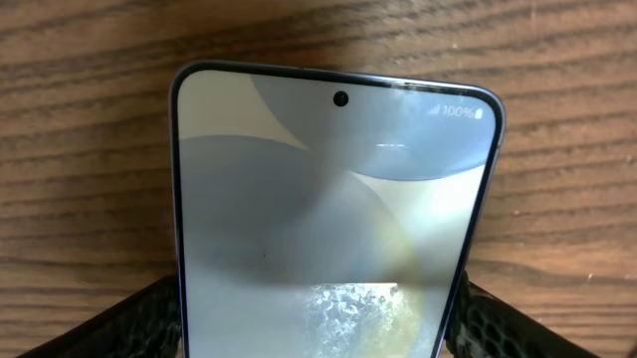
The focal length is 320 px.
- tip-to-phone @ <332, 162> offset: right by 4 mm; up by 42 mm; back by 0 mm
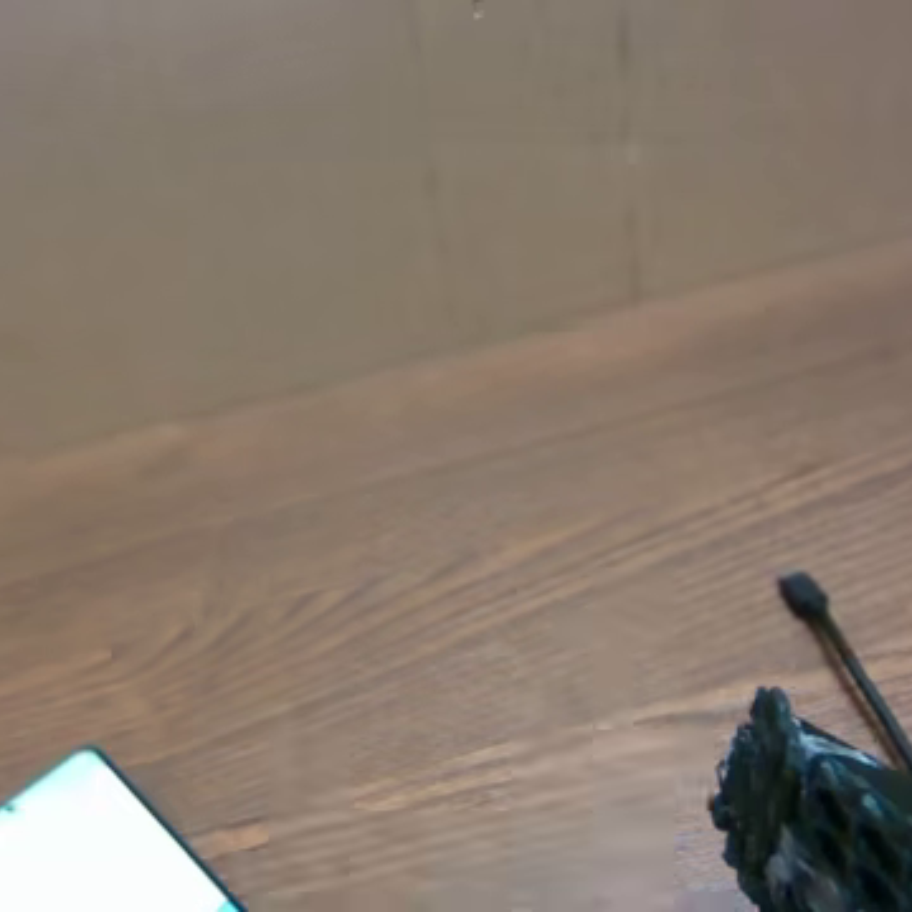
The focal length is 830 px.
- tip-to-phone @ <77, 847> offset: left by 99 mm; down by 186 mm; forward by 133 mm
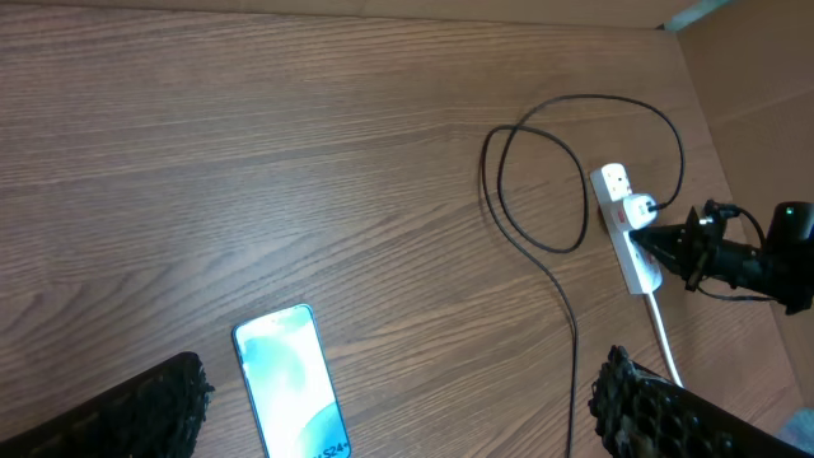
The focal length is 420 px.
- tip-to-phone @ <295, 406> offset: left by 107 mm; down by 252 mm; forward by 207 mm
